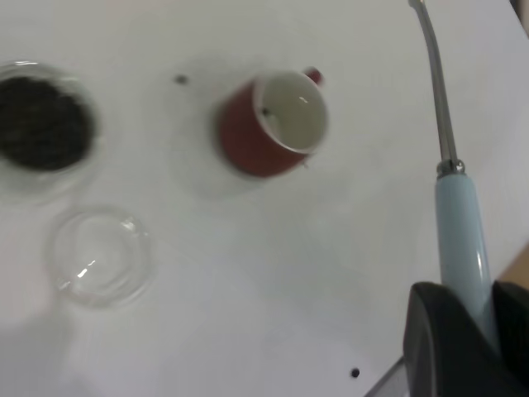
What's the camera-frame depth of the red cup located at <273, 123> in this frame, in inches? ~18.4 in
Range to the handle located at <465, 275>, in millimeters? ~130 mm
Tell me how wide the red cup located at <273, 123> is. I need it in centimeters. ~10.3 cm
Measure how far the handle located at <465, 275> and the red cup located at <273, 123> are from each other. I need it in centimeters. ~35.3 cm
